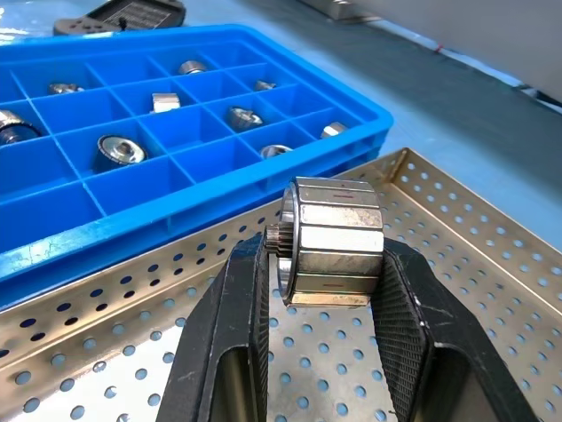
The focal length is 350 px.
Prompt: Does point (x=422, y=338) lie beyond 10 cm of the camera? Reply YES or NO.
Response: NO

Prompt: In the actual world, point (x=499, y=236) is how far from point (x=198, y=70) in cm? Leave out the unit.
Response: 30

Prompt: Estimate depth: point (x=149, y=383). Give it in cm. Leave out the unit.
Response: 17

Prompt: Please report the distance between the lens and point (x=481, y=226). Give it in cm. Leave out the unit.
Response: 27

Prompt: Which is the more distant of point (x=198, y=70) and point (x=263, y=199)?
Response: point (x=198, y=70)

